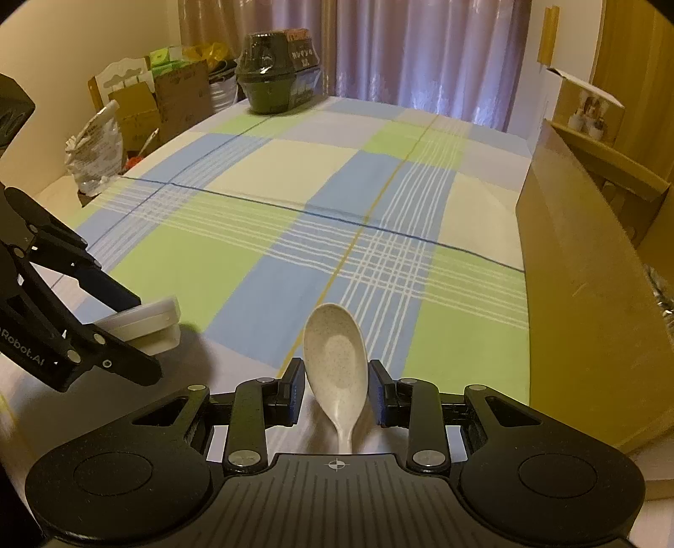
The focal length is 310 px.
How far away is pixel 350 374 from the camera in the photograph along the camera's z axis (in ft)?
0.48

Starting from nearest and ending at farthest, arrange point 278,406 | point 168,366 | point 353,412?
point 278,406 < point 353,412 < point 168,366

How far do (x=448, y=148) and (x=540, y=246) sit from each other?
297 millimetres

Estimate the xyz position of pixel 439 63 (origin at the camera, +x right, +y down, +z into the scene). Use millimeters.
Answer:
(472, -1032, 1097)

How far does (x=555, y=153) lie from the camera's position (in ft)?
0.70

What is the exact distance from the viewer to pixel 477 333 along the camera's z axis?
22.8cm

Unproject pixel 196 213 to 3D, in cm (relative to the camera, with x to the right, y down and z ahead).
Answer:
(-15.9, -9.0, 33.0)

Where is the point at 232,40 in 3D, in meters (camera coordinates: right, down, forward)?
(-0.557, -1.363, 1.236)

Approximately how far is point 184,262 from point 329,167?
0.741 feet

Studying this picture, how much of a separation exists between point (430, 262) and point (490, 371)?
0.378 feet

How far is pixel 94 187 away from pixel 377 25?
4.424 feet

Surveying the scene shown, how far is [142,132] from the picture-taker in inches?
37.35

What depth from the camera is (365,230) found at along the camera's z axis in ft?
1.01

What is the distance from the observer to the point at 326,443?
0.570 ft

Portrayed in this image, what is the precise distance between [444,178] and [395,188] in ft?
0.27

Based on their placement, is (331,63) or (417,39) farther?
(331,63)

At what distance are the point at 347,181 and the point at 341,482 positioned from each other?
36.6cm

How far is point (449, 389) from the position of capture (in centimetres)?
19.8

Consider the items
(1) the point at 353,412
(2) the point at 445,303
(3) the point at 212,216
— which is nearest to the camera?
(1) the point at 353,412

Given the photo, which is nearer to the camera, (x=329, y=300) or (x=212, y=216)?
(x=329, y=300)

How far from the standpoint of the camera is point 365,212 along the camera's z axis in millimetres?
328

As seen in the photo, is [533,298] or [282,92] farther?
[282,92]

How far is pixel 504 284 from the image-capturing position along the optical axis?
0.864ft
